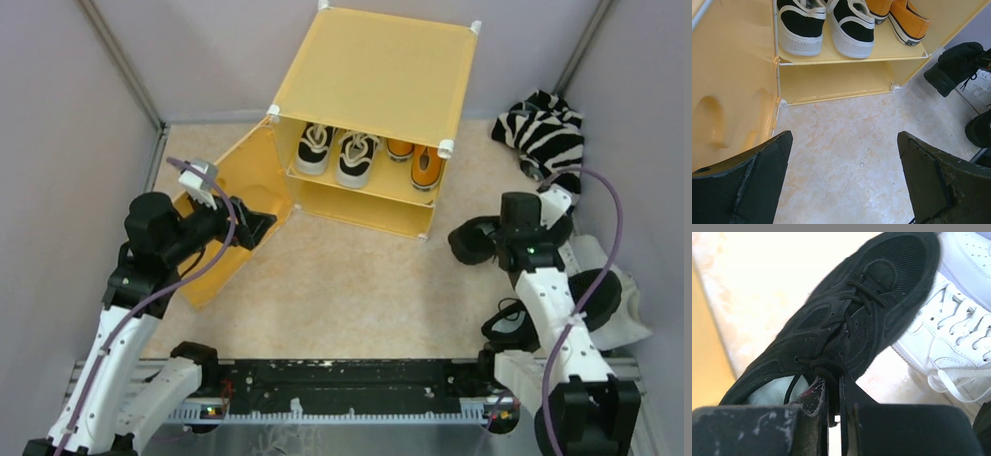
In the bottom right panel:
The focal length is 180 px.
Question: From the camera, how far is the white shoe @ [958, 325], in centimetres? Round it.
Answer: I'd say 19 cm.

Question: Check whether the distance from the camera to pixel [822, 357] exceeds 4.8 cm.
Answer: yes

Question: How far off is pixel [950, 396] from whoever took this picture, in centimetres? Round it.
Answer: Close to 26 cm.

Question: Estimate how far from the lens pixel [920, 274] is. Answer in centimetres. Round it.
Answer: Somewhere near 14 cm.

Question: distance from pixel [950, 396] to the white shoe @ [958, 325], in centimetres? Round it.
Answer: That's roughly 12 cm.

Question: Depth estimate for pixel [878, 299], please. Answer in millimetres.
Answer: The depth is 138 mm.

